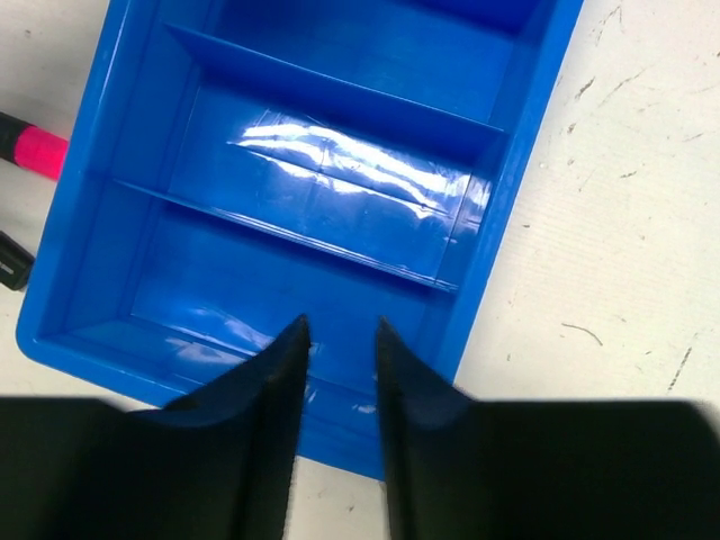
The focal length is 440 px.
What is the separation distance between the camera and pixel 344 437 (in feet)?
0.667

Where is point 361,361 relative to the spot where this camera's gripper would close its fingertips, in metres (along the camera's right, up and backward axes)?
(0.007, -0.037, -0.129)

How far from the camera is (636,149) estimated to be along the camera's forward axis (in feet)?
0.883

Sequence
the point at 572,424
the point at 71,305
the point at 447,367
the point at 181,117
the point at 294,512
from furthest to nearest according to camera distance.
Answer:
1. the point at 294,512
2. the point at 181,117
3. the point at 71,305
4. the point at 447,367
5. the point at 572,424

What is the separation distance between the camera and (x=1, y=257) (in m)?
0.275

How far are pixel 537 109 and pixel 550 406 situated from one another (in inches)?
7.38

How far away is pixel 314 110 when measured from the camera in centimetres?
27.0

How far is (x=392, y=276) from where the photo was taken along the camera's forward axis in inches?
10.82

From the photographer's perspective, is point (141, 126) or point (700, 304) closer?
point (141, 126)

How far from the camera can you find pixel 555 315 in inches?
10.84

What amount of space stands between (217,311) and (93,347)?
0.078 m

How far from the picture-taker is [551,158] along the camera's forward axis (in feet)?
0.889

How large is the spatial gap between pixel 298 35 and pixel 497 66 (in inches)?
4.87

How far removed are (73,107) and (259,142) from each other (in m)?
0.124

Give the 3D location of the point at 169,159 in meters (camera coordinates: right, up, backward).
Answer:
(-0.117, 0.072, -0.269)

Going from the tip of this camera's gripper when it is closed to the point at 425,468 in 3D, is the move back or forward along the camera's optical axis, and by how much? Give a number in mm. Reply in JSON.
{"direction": "back", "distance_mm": 98}

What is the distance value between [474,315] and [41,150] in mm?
273

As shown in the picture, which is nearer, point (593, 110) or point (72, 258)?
point (72, 258)

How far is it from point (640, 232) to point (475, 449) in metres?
0.292

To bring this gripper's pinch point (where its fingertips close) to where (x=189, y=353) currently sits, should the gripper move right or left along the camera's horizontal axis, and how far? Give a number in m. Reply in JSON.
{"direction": "left", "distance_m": 0.092}

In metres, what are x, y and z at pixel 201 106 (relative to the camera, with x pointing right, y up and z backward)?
(-0.099, 0.107, -0.275)

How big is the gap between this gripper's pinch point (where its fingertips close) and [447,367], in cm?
7.1

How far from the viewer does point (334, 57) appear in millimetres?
271

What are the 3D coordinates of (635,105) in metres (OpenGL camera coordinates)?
(0.169, 0.105, -0.268)

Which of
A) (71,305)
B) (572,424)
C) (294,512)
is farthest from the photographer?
(294,512)

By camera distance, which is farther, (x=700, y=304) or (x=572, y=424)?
(x=700, y=304)

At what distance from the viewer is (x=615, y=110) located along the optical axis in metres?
0.268
